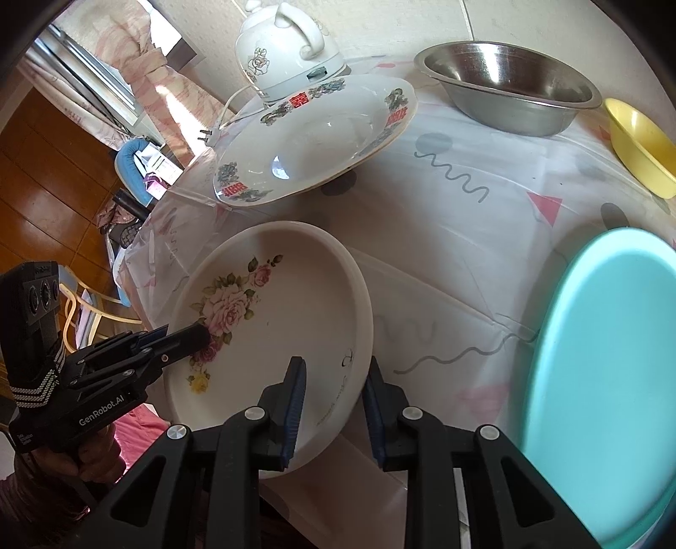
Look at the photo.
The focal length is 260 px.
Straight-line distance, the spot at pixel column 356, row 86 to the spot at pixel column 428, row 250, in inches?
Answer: ~8.0 inches
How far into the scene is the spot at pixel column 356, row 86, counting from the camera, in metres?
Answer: ~0.204 metres
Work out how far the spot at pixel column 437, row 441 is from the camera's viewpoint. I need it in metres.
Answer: ~0.062 metres
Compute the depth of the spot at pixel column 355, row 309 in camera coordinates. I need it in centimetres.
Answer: ~11.5 centimetres
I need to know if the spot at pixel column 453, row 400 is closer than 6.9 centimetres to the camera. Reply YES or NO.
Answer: NO
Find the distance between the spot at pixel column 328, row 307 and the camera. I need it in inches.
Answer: ~5.6 inches
